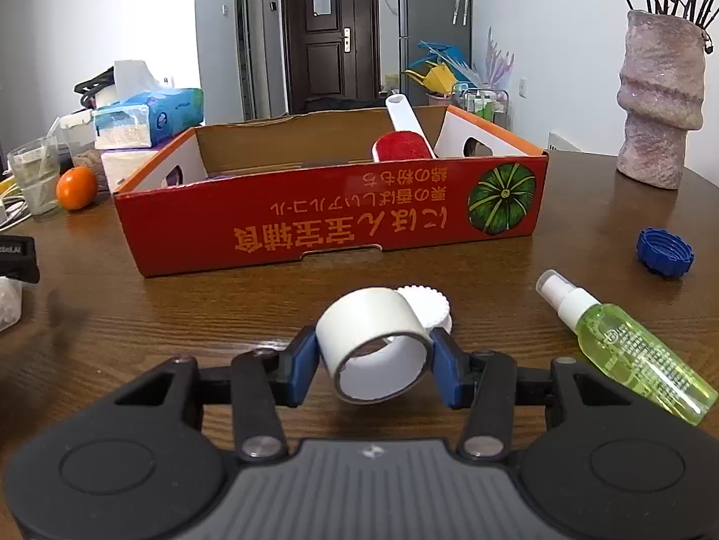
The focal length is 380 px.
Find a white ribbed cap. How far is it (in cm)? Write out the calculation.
Position in the image: (427, 303)
Endpoints: (414, 284), (450, 332)
Size in the image = sqrt((450 - 414)^2 + (332 - 284)^2) = 60 px
Real size ≈ 3.5 cm
Depth = focal length * real size / size in the image = 380 * 3.5 / 60 = 22.2 cm
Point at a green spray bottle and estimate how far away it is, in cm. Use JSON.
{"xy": [626, 346], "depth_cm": 15.0}
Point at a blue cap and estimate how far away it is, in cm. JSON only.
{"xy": [663, 252], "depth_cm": 23.1}
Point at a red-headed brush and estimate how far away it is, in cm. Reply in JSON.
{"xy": [404, 138], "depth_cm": 35.2}
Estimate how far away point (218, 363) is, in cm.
18.7
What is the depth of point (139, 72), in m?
0.394
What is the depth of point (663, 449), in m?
0.045
